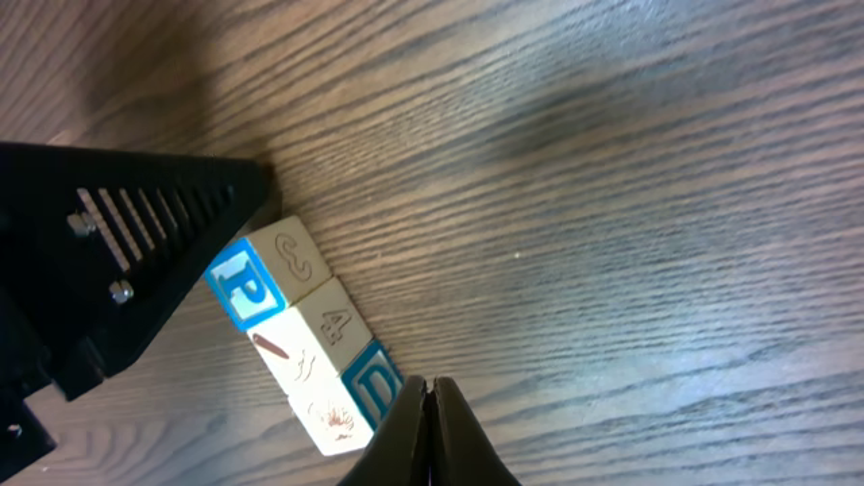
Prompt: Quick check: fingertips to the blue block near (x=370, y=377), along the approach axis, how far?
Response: About 6.2 cm.

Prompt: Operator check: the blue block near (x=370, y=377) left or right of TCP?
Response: Left.

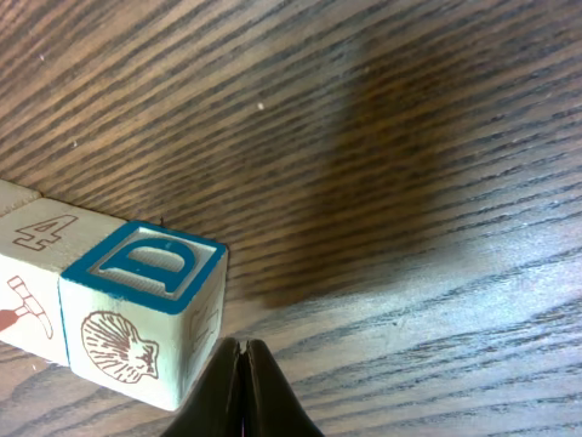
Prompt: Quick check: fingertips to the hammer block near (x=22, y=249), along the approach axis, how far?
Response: About 0.9 cm.

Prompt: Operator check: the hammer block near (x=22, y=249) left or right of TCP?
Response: Left.

